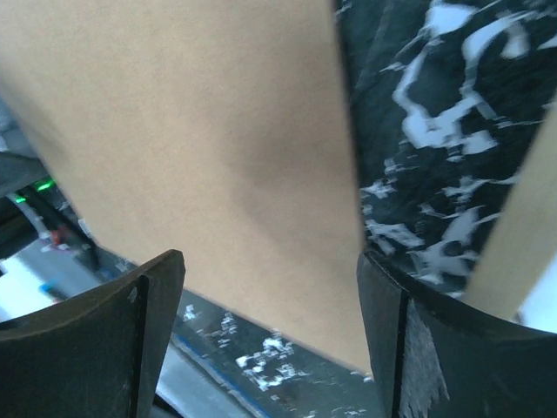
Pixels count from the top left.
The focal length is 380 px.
The sideways correction needed to align the end effector with the plain brown backing board at (x=172, y=96) is 0.042 meters to the left.
The z-distance from the camera to the plain brown backing board at (x=172, y=96) is 0.166 meters.
